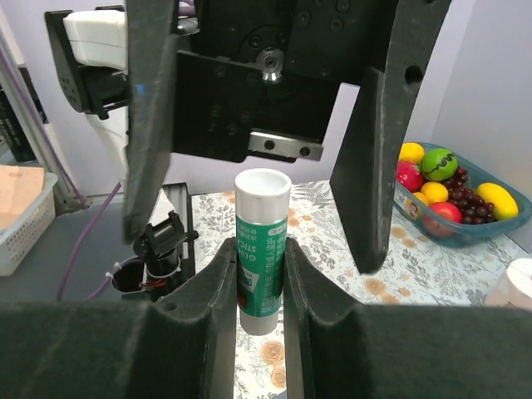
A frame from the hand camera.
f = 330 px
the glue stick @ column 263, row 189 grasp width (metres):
0.018
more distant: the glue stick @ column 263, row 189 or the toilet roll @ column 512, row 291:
toilet roll
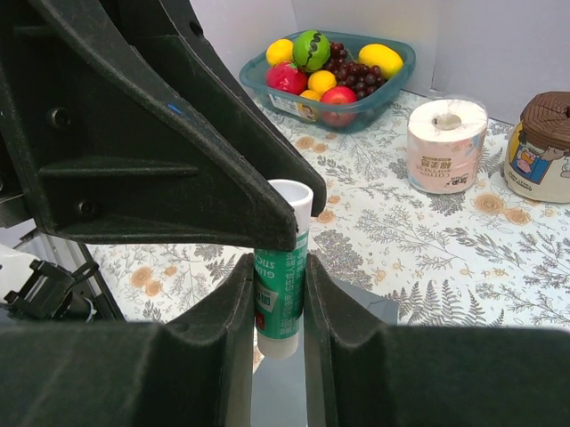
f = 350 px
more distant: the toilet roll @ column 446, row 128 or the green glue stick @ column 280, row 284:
toilet roll
